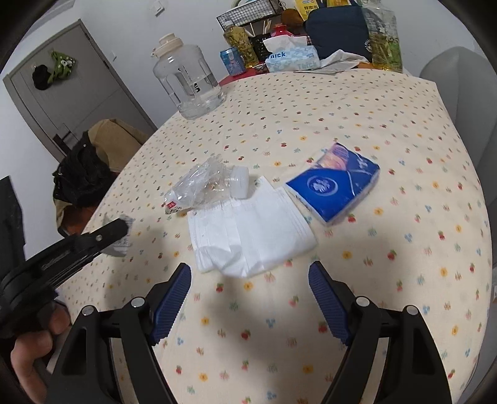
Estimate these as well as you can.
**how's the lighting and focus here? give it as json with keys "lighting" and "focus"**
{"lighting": "soft and fairly even indoor light", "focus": "mostly clear, slightly soft"}

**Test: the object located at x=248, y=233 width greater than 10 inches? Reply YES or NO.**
NO

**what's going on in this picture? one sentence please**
a gripper with two blue-tipped fingers reaches over a table with a floral-patterned cover, where a folded white cloth or tissue, a crumpled clear plastic wrapper and a blue and white packet lie, with a glass jar and other household items at the far end.

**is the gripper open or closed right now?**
open

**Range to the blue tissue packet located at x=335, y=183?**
5.5 inches

